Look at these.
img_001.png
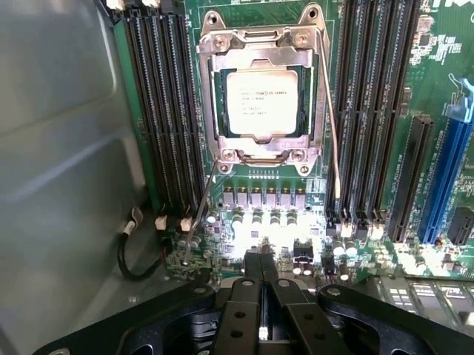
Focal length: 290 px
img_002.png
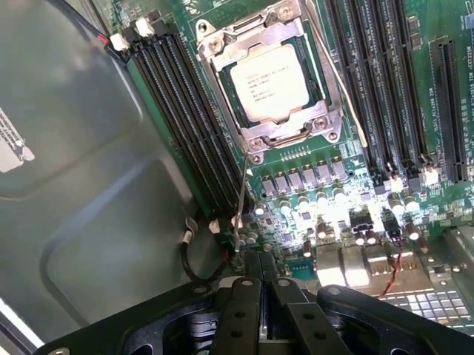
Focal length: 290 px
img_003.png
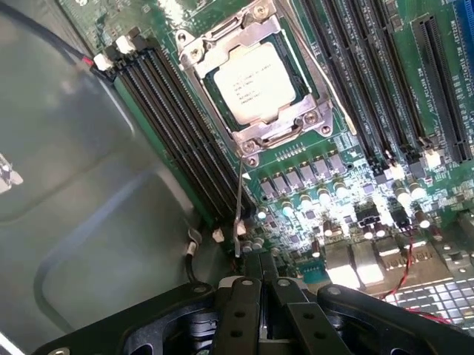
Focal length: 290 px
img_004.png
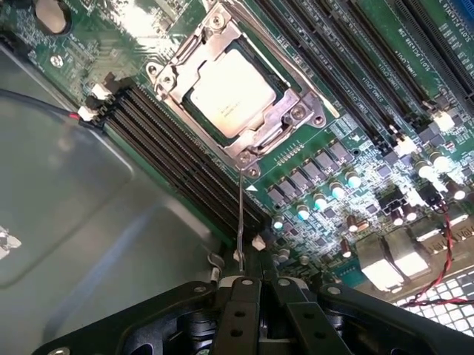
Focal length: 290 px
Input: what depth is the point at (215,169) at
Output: 20.8 centimeters.
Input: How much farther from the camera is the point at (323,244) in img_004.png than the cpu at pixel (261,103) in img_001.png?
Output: 4.5 centimeters.
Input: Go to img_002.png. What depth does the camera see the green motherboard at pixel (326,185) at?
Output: 21.7 centimeters.
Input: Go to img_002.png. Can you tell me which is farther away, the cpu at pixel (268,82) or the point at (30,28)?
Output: The cpu at pixel (268,82).
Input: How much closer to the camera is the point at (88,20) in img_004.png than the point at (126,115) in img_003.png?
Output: 2.9 centimeters.
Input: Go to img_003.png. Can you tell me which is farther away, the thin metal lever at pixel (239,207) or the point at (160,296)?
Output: The thin metal lever at pixel (239,207).
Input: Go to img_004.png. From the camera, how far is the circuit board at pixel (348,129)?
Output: 18.1 centimeters.
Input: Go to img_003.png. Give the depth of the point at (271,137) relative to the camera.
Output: 19.7 centimeters.
